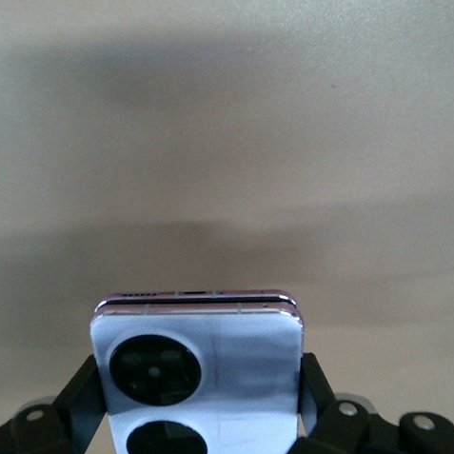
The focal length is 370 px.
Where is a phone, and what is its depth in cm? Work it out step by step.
Location: (199, 375)
Edge pixels: (100, 373), (299, 373)
Apparent size = 299 − 100 = 199 px
Real size ≈ 7.2 cm
Distance from the camera = focal length × real size ÷ apparent size = 370 × 7.2 ÷ 199 = 13.4 cm
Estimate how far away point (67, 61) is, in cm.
17.6
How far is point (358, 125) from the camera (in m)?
0.186
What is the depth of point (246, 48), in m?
0.171
